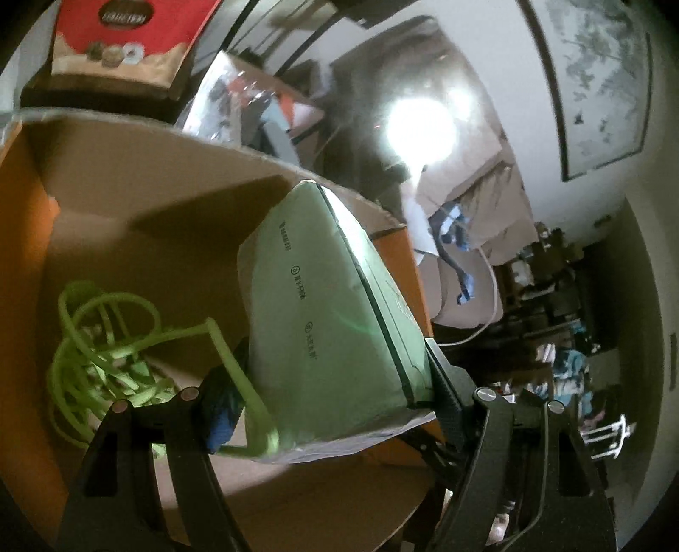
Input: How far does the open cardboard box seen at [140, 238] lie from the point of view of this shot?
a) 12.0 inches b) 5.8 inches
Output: b)
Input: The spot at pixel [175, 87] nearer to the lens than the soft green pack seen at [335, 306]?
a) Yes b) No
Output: b)
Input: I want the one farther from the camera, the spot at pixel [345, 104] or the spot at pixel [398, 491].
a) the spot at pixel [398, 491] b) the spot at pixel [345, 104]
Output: b)
